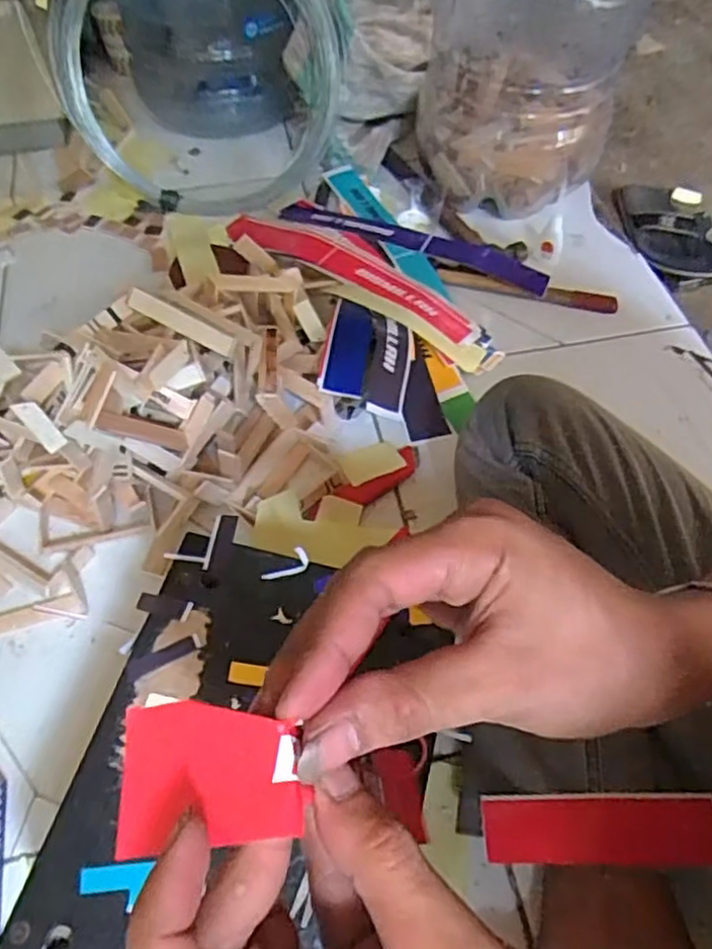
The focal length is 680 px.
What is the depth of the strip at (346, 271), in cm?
81.1
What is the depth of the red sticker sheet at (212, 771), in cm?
19.0
